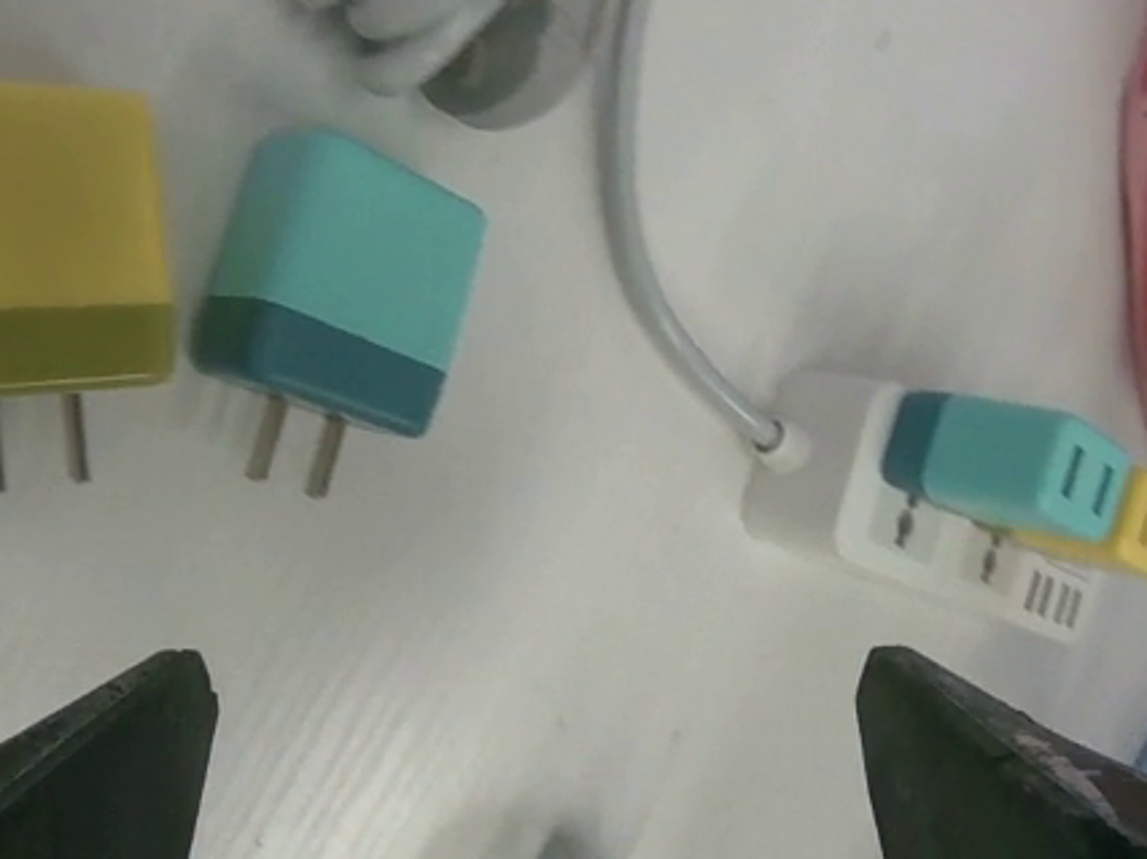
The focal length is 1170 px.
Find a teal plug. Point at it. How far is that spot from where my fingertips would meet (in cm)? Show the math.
Where the fingertips would meet: at (534, 669), depth ~ 14.9 cm
Teal plug: at (351, 243), depth ~ 19.9 cm
Forward = object depth - fingertip depth = 19.9 - 14.9 = 5.0 cm
Right of the fingertips ~ -3.2 cm
Down from the fingertips ~ -6.6 cm
Total distance = sqrt(forward**2 + right**2 + down**2) = sqrt(5.0**2 + (-3.2)**2 + (-6.6)**2) = 8.9 cm
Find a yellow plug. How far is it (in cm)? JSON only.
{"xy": [1145, 547], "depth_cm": 31.1}
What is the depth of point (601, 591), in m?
0.290
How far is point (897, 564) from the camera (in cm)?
31.7
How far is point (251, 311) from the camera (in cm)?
19.4
